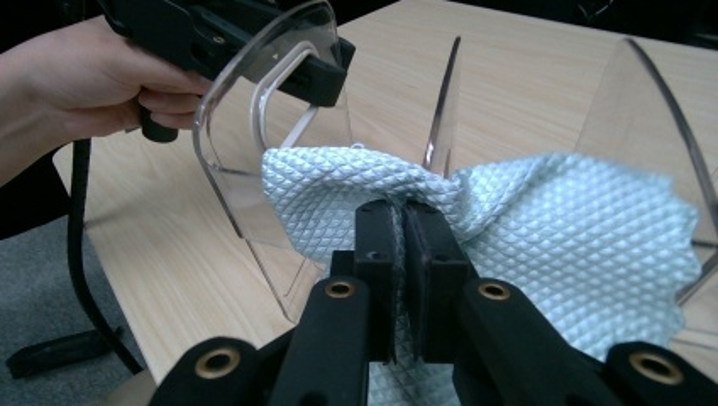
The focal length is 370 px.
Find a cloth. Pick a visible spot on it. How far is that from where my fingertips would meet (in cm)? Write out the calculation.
Where the fingertips would meet: at (387, 224), depth ≈ 11.2 cm
Cloth: at (571, 224), depth ≈ 10.3 cm
Ahead = object depth - fingertip depth = 10.3 - 11.2 = -0.9 cm
Right of the fingertips ≈ 5.1 cm
Down from the fingertips ≈ -0.1 cm
Total distance = √(ahead² + right² + down²) = √((-0.9)² + 5.1² + (-0.1)²) = 5.2 cm
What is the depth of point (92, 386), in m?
0.860
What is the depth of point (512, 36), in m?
0.492
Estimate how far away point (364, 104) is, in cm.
40.5
